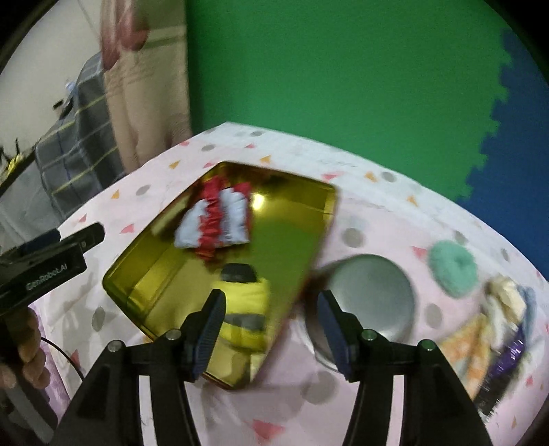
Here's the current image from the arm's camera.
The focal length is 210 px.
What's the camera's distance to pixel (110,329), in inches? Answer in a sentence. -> It's roughly 7 inches from the lens.
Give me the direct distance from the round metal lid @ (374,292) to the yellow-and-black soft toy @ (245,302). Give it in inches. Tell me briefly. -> Close to 4 inches.
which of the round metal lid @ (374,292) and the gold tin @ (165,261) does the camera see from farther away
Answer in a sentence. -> My answer is the gold tin.
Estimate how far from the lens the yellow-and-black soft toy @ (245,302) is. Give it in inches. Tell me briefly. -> 7 inches.
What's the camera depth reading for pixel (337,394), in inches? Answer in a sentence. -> It's 5 inches away.
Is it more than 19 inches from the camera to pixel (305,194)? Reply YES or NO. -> NO
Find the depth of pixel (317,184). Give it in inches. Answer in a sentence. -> I'd say 10 inches.
